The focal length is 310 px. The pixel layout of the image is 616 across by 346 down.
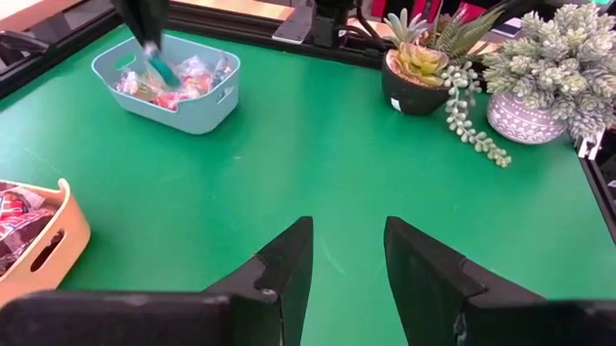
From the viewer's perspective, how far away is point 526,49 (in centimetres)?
33.3

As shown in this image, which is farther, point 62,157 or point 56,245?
point 62,157

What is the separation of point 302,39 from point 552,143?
384mm

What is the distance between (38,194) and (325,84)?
0.349 m

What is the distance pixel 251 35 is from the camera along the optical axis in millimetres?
506

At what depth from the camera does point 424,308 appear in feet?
0.232

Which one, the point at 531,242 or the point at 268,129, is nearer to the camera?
the point at 531,242

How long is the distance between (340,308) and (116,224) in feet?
0.709

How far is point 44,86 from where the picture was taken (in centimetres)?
41.1

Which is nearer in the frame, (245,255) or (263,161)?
(245,255)

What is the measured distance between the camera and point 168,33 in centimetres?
52.4

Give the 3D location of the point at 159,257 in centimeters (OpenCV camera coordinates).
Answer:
(-13.1, 7.1, 26.9)

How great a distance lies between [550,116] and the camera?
338 mm

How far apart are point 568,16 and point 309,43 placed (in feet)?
1.067

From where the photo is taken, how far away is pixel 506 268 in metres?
0.281

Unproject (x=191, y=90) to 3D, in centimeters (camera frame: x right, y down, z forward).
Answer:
(-13.4, -9.5, 34.6)

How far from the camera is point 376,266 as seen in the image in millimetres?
276

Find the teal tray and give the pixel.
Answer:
(169,82)
